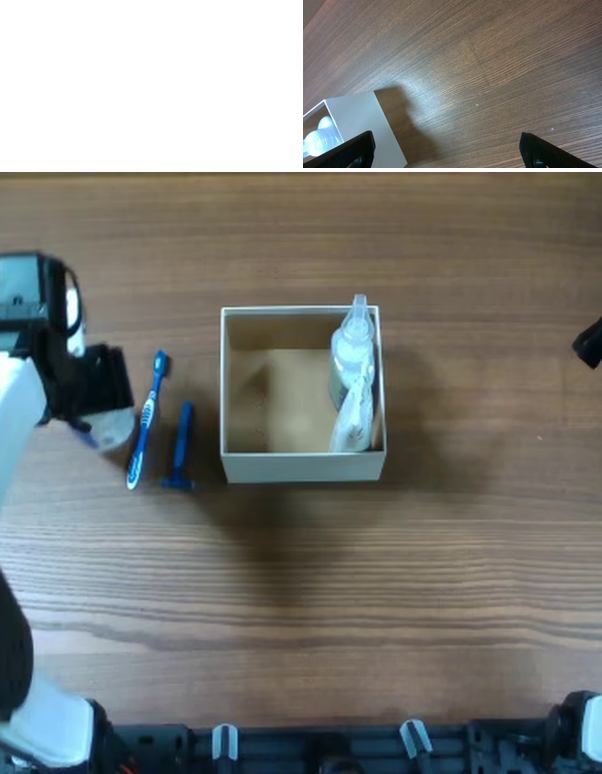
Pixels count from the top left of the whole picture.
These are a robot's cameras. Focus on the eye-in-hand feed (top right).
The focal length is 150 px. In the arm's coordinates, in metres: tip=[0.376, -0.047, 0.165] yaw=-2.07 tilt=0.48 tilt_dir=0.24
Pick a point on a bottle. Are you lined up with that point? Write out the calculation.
Bottle: at (319, 136)
Spot straight below the gripper: (485, 96)
Error right in the picture ≈ -0.247 m
Error up in the picture ≈ -0.063 m
Picture right, in the arm's axes = (cos(yaw), sin(yaw)) = (cos(-2.07), sin(-2.07)) = (-0.479, -0.878)
Picture up, in the arm's axes = (-sin(yaw), cos(yaw)) = (0.878, -0.479)
Move = error right * picture right + error up * picture up = -0.247 * (-0.479, -0.878) + (-0.063) * (0.878, -0.479) = (0.063, 0.247) m
Target = tip + move = (0.376, -0.047) + (0.063, 0.247) = (0.439, 0.200) m
Length of the move = sqrt(0.063^2 + 0.247^2) = 0.255 m
Lined up (within 0.02 m)? 0.255 >= 0.02, so no
